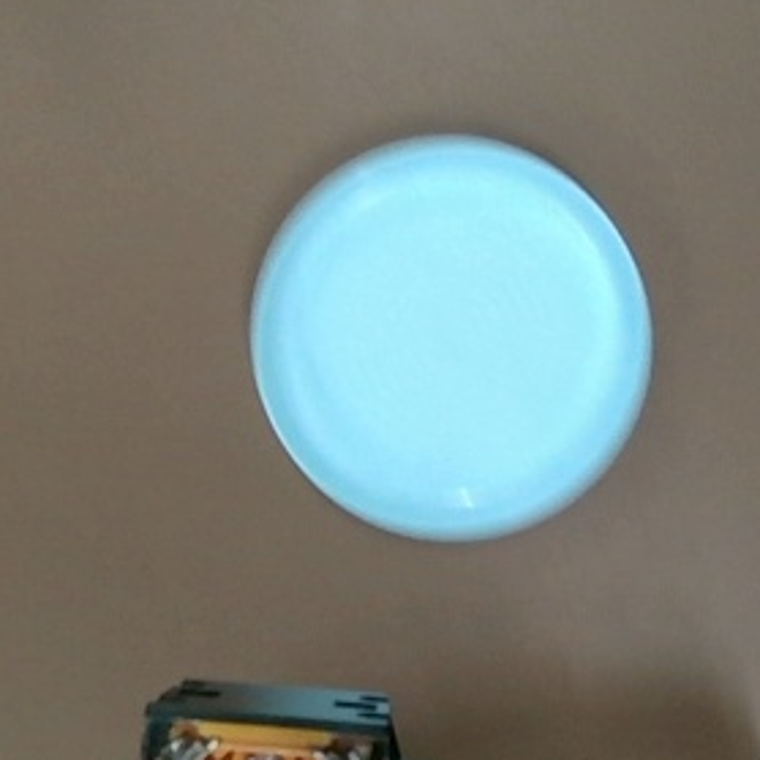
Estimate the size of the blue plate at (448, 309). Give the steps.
Real size ≈ 18.8 cm
Edge pixels: (450, 137), (450, 537)
Size in pixels = 537 - 137 = 400 px
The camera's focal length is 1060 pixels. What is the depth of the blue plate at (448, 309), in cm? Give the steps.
Depth = focal length * real size / size in pixels = 1060 * 18.8 / 400 = 49.8 cm
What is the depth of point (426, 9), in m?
0.482
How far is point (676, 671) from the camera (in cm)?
54.2
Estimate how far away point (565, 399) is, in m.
0.508
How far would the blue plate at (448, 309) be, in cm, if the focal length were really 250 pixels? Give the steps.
Depth = focal length * real size / size in pixels = 250 * 18.8 / 400 = 11.8 cm
